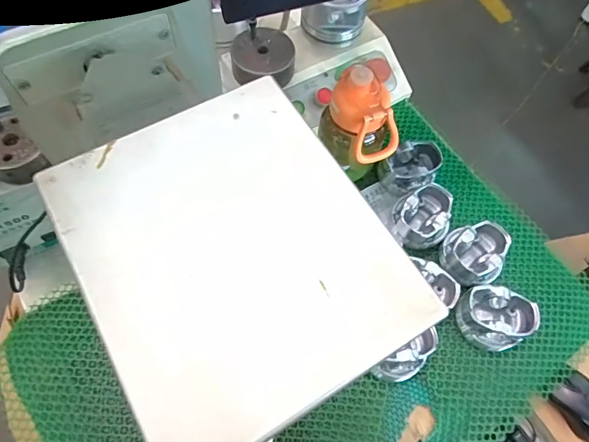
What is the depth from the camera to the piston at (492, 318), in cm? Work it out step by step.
Edges: (455, 318), (540, 318)
True size across the view ≈ 10.7 cm
Apparent size = 540 - 455 = 85 px
Focal length ≈ 420 px
Depth = focal length * true size / apparent size = 420 * 10.7 / 85 = 52.9 cm
